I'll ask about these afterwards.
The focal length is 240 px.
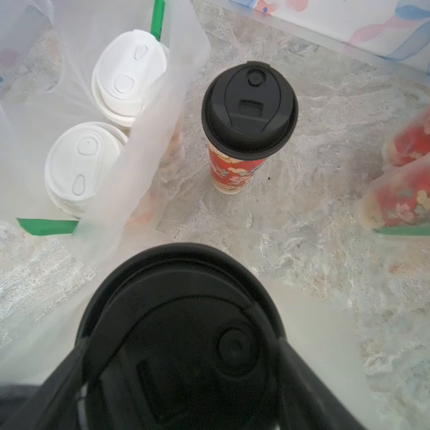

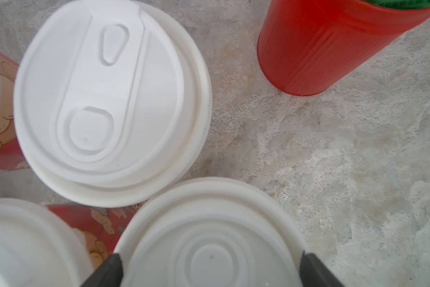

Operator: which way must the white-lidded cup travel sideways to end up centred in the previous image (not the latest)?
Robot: right
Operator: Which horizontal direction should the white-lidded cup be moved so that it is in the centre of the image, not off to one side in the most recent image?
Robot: right
